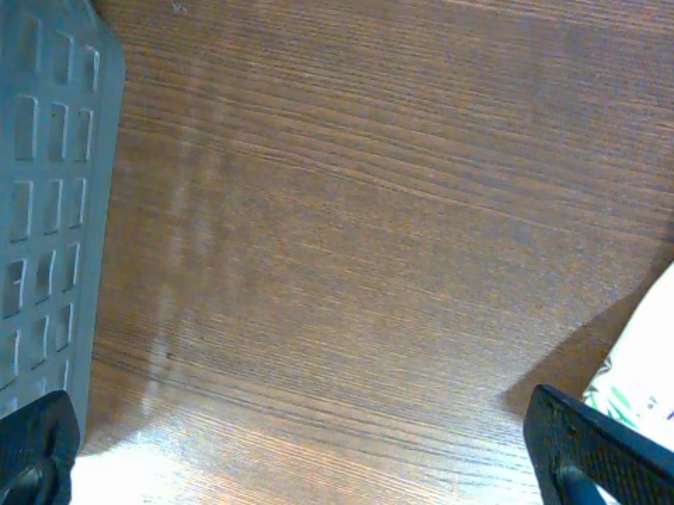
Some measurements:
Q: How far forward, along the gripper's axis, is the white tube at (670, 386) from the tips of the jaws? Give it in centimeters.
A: 12.5
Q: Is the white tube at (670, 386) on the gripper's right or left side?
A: right
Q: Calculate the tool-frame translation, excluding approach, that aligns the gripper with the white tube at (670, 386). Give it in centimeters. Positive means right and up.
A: (20.7, -10.7)
